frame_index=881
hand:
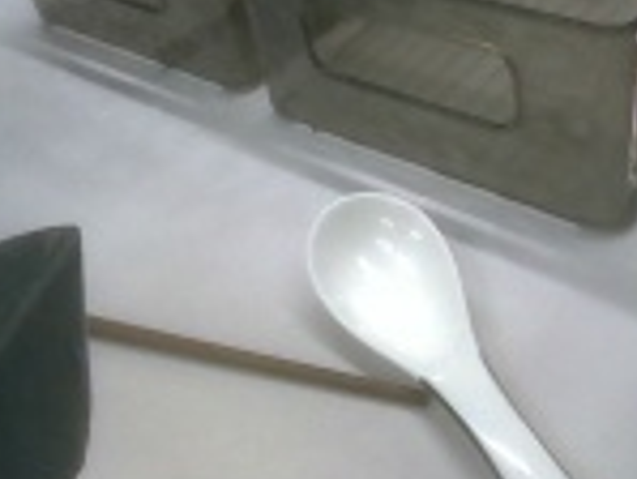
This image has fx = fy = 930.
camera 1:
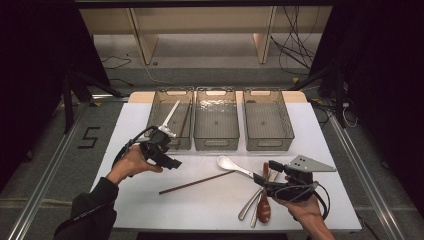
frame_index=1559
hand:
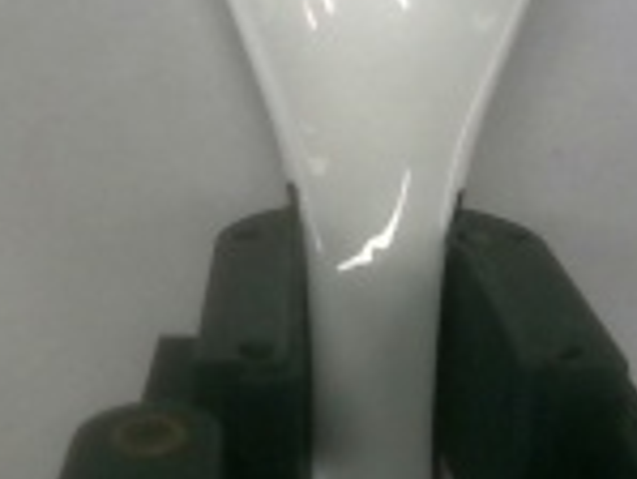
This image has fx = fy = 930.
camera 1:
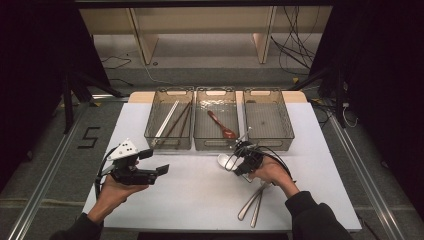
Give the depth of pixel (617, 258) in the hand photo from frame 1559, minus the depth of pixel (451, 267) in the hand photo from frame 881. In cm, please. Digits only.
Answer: -16.9
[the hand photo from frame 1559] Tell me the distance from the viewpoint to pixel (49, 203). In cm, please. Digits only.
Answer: 11.8
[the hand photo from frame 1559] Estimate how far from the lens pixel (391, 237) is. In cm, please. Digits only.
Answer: 8.7
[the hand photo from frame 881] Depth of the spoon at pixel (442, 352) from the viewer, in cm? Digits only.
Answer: 26.1
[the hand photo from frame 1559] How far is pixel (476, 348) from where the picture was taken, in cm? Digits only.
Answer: 7.8
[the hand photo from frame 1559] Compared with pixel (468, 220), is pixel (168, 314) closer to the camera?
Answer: No.
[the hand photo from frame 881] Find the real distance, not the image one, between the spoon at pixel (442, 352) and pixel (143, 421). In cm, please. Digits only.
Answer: 9.0
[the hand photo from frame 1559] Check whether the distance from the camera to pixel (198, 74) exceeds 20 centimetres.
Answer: No.
